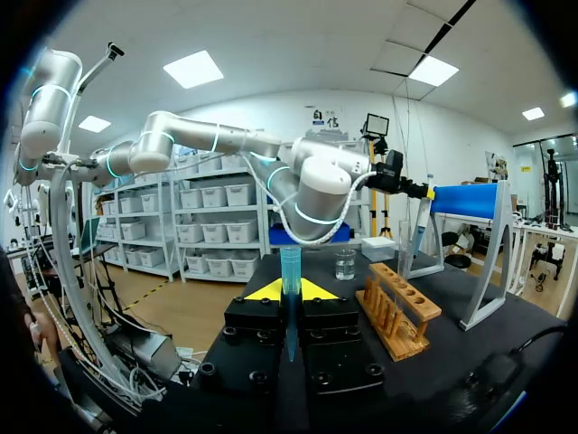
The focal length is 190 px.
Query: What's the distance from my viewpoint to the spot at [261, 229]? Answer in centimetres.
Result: It's about 202.2 cm away.
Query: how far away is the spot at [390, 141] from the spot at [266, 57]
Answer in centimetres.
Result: ~202.6 cm
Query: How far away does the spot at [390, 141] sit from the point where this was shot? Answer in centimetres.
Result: I'd estimate 240.5 cm.
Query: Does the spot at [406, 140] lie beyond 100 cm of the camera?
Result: yes
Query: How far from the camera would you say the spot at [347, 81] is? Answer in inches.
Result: The camera is 85.3 in from the spot at [347, 81].
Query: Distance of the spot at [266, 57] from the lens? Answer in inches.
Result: About 64.2 in.
